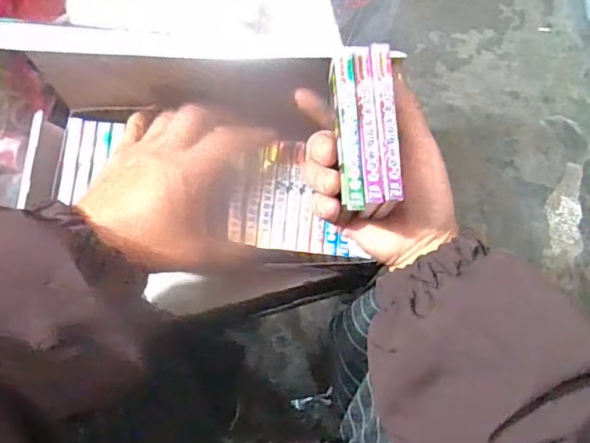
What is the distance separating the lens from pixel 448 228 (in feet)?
1.072

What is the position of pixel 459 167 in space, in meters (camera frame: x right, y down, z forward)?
(0.317, -0.101, 0.951)

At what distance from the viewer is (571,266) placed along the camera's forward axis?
87.1cm

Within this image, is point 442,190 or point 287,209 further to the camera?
point 287,209

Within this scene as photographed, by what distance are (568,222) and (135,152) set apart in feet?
2.666

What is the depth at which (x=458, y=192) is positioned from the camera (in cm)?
95.1

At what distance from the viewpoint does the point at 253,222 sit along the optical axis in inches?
15.86

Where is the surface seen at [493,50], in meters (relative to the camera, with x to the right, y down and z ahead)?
(0.381, -0.320, 0.963)

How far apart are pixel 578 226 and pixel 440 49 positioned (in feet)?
1.399

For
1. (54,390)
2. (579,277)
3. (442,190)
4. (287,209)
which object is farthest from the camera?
(579,277)

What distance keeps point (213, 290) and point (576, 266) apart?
2.371 feet

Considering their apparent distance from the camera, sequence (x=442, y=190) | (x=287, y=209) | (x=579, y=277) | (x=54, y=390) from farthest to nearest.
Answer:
(x=579, y=277) → (x=287, y=209) → (x=442, y=190) → (x=54, y=390)

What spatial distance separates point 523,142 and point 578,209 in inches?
6.53

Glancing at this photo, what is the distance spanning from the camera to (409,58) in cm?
100.7

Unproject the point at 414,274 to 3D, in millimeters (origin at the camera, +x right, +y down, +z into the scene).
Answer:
(77, 34, 315)

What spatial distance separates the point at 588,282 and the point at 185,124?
816 millimetres

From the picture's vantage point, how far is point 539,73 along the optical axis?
97.4 cm

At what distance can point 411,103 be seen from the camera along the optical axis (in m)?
0.317

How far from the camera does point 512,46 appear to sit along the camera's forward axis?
972 mm

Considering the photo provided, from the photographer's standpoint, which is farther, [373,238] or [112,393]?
[373,238]

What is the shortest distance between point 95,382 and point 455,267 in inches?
8.80

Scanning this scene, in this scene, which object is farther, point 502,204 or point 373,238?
point 502,204

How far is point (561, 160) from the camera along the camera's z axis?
931mm
